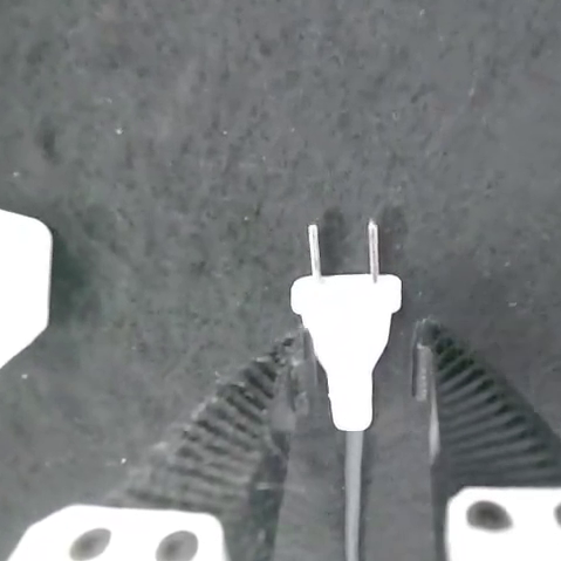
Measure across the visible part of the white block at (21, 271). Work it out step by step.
Real span ≈ 3.0 cm
Edge pixels: (21, 214), (21, 350)
Span in pixels = 350 − 214 = 136 px
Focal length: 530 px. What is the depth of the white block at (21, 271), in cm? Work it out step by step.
Depth = focal length × real span ÷ span in pixels = 530 × 3.0 ÷ 136 = 11.7 cm
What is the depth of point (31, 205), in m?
0.117
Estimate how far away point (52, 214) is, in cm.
11.8
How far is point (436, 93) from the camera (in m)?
0.110
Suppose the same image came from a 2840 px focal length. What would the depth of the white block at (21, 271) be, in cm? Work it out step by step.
Depth = focal length × real span ÷ span in pixels = 2840 × 3.0 ÷ 136 = 62.6 cm
